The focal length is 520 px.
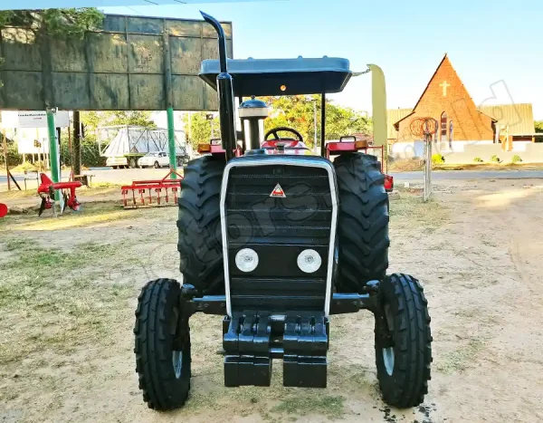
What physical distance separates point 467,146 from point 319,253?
3661cm

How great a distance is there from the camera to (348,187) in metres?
3.40

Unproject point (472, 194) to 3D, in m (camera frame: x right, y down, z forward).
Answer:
(5.84, -0.50, 15.00)

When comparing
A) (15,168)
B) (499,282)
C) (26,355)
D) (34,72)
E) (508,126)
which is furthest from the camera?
(508,126)

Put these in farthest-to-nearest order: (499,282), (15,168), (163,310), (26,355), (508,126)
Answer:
1. (508,126)
2. (15,168)
3. (499,282)
4. (26,355)
5. (163,310)

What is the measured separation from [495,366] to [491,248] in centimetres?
423

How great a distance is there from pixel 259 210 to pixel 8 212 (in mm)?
11830

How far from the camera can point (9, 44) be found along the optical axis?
46.2ft

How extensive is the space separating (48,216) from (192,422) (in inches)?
409

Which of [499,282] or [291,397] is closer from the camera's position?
[291,397]

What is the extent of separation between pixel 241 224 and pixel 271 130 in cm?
239

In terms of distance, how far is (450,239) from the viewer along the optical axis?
324 inches

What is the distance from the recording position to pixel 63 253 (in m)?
7.81

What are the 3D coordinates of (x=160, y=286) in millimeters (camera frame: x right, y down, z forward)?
(-675, 457, 3148)

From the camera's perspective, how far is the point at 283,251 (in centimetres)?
300

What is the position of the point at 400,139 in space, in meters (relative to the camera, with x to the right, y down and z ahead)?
(10.69, -5.93, 42.88)

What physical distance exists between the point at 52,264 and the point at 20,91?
9.22 meters

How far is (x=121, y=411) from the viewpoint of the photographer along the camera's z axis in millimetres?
3146

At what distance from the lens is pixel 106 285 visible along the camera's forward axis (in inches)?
235

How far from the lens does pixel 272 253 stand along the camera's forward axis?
3004 millimetres

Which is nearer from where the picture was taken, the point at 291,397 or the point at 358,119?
the point at 291,397

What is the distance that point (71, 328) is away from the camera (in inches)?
181

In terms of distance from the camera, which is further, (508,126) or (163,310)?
(508,126)
